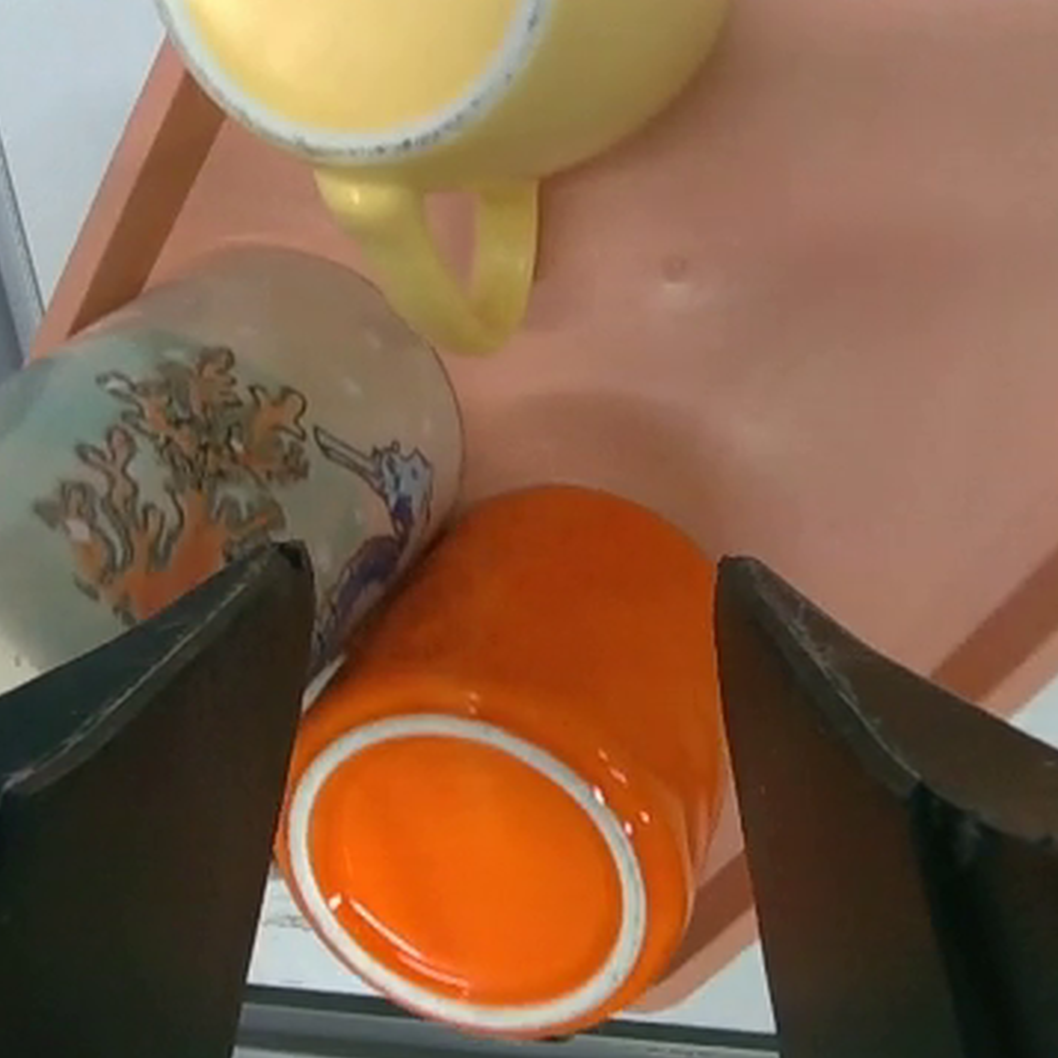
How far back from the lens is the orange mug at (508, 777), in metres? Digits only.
0.205
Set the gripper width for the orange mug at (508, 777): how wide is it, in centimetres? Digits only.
7.8
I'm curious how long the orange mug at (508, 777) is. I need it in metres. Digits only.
0.116
